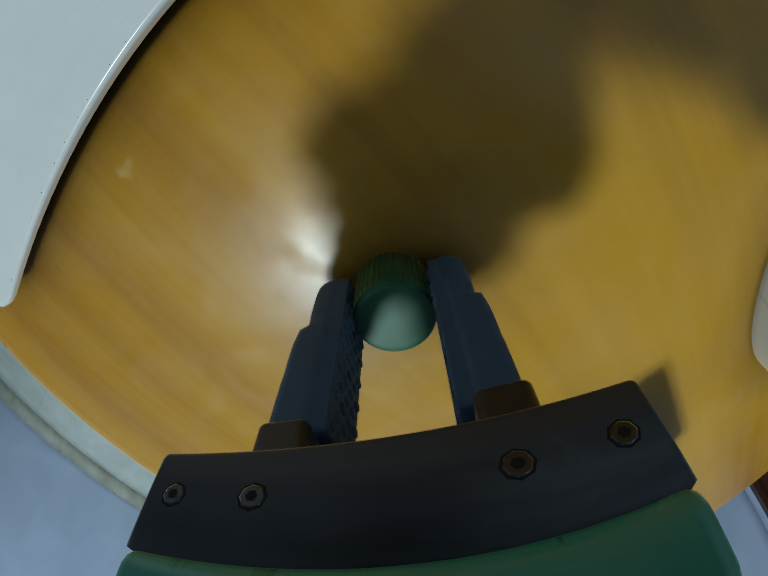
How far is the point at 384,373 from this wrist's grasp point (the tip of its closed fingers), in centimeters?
3.8

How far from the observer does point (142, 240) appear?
11.6 centimetres

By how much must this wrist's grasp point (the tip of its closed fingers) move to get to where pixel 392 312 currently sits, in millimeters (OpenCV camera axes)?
(-1, 5, -15)

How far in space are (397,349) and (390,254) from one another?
0.094 feet

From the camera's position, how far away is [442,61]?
92 millimetres

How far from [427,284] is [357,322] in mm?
23

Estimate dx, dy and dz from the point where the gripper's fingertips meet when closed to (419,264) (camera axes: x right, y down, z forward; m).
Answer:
(0.008, -0.009, -0.005)

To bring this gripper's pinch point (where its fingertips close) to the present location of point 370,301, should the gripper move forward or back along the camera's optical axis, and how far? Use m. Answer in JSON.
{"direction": "back", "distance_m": 0.017}

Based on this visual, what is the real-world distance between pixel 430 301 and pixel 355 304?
20 millimetres

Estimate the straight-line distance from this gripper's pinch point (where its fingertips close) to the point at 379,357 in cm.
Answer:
3.0

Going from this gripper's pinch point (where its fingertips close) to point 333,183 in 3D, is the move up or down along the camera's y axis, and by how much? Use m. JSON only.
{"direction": "up", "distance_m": 0.032}

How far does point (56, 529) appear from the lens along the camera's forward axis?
110.0 cm

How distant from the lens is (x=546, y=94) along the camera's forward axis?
0.095 m

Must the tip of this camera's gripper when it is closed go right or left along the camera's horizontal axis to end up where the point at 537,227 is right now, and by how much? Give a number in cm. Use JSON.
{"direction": "right", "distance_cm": 4.5}

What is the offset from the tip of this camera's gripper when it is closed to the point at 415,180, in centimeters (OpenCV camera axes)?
(0.6, -3.3, -1.3)

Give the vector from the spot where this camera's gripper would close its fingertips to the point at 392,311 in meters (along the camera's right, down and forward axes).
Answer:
(-0.001, 0.005, -0.016)

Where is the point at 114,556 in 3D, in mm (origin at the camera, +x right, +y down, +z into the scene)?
(-1351, 1346, 1262)

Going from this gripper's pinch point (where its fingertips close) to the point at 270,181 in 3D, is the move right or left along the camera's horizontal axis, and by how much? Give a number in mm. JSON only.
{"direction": "left", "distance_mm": 37}

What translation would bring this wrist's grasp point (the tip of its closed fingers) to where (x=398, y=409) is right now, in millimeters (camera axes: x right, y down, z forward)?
(3, 48, 32)

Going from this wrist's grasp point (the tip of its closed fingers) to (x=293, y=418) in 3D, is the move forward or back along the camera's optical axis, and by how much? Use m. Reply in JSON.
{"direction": "back", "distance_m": 0.053}
